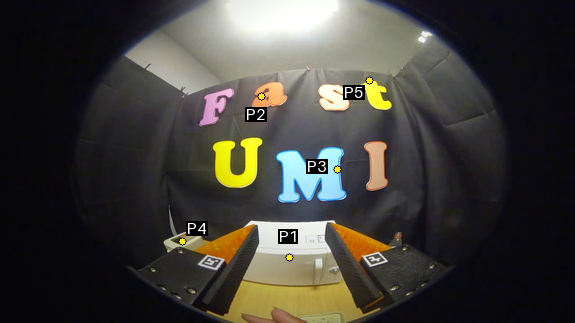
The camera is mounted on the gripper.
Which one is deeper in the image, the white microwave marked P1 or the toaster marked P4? toaster
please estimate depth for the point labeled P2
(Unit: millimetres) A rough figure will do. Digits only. 813
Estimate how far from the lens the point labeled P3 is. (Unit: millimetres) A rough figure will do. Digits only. 687
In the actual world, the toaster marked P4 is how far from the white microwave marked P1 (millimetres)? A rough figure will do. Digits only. 489
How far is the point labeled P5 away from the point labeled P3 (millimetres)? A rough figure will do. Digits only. 797
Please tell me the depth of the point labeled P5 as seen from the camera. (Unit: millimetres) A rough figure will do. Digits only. 764
